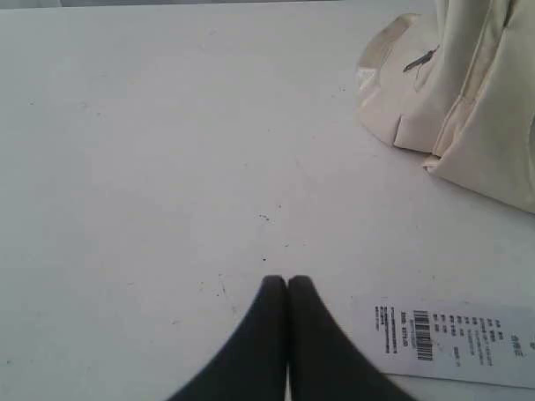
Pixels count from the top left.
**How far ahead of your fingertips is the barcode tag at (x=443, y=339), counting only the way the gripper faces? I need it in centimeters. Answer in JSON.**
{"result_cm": 9.9}

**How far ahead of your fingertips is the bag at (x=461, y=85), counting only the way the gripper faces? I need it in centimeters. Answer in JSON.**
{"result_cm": 21.6}

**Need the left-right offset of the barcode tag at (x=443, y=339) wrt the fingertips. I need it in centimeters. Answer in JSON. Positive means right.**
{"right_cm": 8.9}

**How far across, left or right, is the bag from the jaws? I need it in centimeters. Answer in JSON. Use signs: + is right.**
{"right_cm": 12.6}

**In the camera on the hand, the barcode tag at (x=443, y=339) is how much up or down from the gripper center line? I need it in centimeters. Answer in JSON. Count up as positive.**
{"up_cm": -9.1}

